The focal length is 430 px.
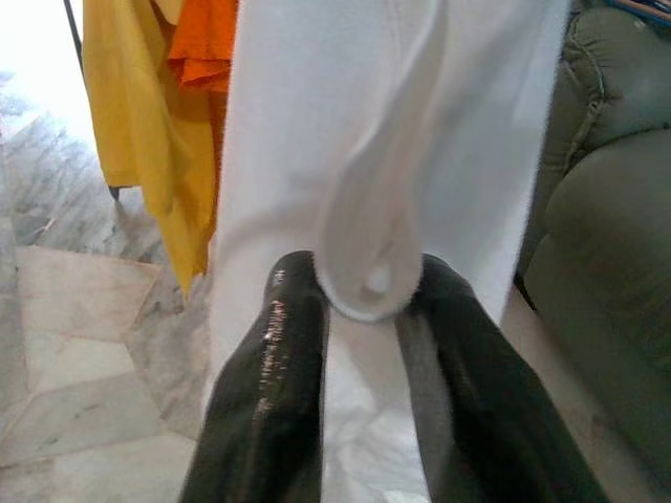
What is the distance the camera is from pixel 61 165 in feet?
3.962

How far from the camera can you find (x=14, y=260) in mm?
962

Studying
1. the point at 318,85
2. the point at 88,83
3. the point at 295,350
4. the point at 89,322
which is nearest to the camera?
the point at 295,350

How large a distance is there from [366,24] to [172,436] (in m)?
0.813

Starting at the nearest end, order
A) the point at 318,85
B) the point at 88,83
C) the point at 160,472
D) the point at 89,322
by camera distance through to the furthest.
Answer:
the point at 318,85
the point at 88,83
the point at 160,472
the point at 89,322

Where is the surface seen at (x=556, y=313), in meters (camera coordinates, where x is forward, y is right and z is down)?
(0.883, 0.455, 0.132)

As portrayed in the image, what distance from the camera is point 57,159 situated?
1220 millimetres

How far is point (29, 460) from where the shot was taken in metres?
0.700

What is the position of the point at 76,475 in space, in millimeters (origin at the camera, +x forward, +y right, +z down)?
(690, -427, 366)

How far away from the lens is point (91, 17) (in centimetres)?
40.8

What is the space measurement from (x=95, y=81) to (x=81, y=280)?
0.638 meters

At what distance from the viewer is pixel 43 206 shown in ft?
3.564

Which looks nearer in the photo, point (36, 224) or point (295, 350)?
point (295, 350)

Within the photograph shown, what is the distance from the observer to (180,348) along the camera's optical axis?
0.857 m

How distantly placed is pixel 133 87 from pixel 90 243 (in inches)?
27.70

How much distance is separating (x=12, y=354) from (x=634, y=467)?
122.9cm

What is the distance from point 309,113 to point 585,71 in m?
0.828

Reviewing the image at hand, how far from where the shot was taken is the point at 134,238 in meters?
1.042

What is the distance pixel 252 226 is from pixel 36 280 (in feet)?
3.417

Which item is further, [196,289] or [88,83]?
[196,289]

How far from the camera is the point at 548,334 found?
96.0 centimetres

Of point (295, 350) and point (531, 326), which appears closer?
point (295, 350)

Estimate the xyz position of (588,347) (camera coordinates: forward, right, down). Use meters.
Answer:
(0.826, 0.490, 0.189)
